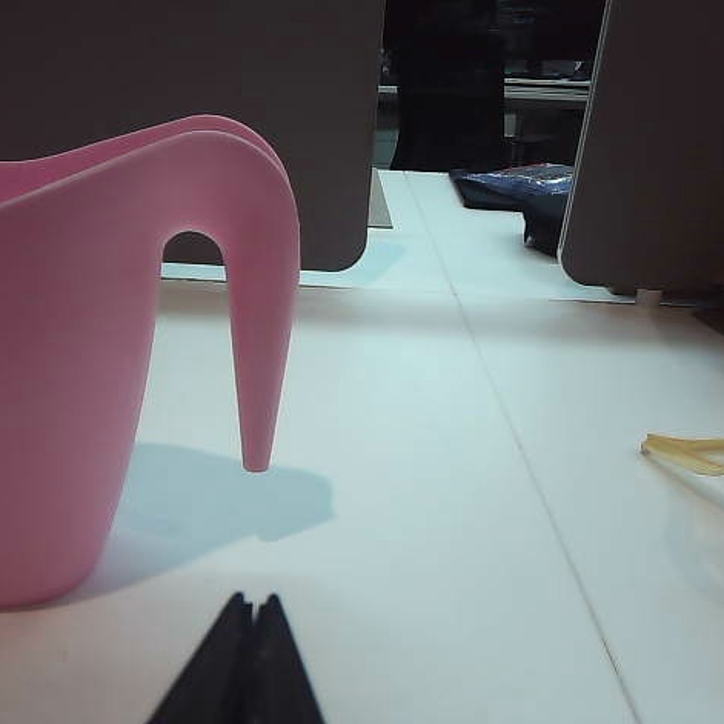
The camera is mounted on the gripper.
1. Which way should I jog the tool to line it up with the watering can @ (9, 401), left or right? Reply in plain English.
Confirmed: left.
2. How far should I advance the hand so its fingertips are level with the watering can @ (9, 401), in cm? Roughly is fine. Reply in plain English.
14 centimetres ahead.
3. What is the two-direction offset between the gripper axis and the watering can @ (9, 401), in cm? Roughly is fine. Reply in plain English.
Move 11 centimetres left and 6 centimetres down.
